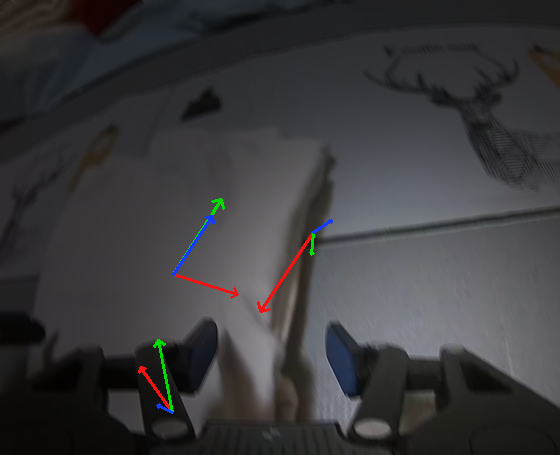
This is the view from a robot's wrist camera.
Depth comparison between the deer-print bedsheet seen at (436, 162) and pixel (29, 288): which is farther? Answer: Pixel (29, 288).
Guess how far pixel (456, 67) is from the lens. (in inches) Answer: 12.4 inches.
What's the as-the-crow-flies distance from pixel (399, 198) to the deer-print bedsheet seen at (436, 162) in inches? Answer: 1.9 inches.
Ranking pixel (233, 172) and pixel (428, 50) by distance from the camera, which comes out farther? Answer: Pixel (428, 50).
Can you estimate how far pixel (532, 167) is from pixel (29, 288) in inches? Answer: 20.4 inches.
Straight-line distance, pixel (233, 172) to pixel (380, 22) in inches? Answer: 14.0 inches.
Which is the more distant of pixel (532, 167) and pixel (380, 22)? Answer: Pixel (380, 22).
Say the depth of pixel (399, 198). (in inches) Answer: 9.6 inches.
